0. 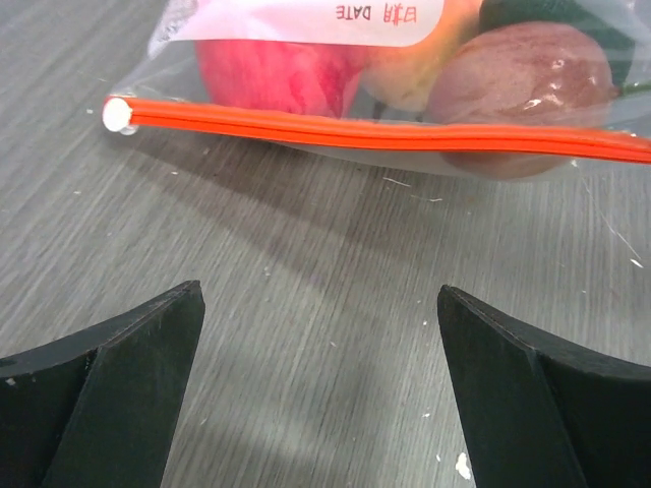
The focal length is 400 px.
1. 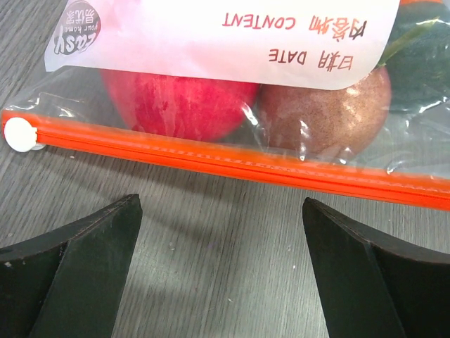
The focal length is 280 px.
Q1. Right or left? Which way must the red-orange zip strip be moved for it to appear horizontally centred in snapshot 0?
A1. right

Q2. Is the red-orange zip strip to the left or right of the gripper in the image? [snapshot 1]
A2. right

